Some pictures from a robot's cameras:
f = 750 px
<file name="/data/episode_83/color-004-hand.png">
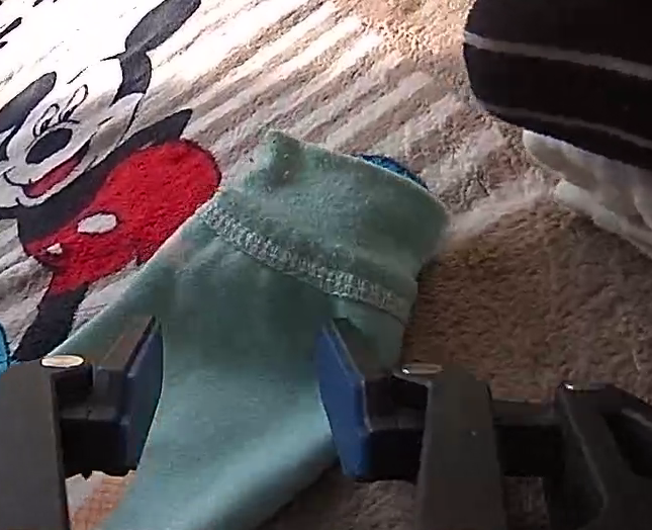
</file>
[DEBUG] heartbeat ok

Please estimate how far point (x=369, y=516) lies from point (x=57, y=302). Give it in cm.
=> 15.9 centimeters
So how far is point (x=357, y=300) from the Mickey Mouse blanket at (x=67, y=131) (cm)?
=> 25.3 centimeters
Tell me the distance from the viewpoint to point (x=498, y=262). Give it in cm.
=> 16.9 centimeters
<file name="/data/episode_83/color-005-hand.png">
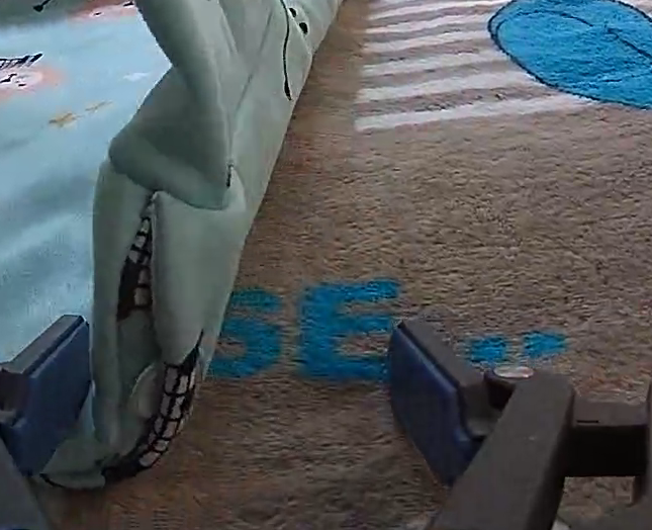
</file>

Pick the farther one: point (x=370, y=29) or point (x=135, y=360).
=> point (x=370, y=29)
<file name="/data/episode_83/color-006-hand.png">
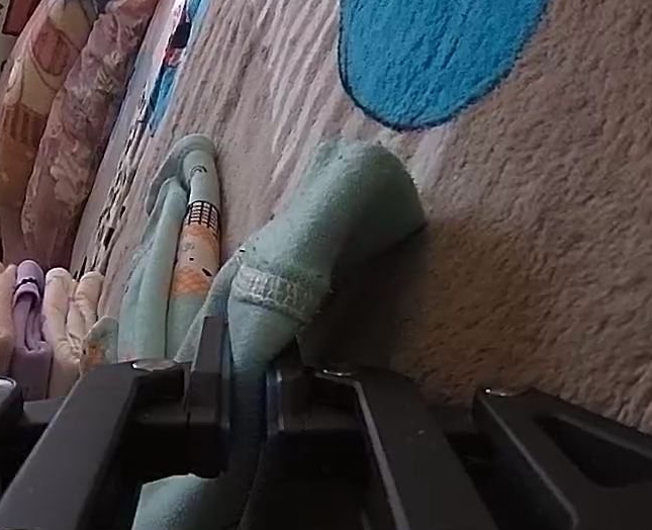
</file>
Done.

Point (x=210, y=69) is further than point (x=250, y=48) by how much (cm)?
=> 8.6 centimeters
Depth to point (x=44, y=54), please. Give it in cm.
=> 139.2 centimeters
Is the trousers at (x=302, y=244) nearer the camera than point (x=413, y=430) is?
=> no
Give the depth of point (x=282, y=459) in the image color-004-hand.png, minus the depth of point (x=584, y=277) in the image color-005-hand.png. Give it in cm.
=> -4.2 centimeters
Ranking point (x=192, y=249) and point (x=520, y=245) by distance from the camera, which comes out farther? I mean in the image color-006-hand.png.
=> point (x=192, y=249)
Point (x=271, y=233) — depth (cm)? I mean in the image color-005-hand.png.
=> 21.2 centimeters
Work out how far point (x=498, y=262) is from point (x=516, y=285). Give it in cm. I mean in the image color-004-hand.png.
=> 0.8 centimeters
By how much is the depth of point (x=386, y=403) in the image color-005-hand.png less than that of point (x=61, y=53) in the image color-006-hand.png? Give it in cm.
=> 121.8 centimeters
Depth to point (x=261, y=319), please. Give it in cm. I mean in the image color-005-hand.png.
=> 18.5 centimeters
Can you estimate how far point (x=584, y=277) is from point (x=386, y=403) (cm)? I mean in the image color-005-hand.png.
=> 5.9 centimeters
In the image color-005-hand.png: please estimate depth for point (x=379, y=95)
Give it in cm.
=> 27.6 centimeters
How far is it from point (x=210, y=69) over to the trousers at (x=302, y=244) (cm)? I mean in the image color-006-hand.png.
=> 36.4 centimeters
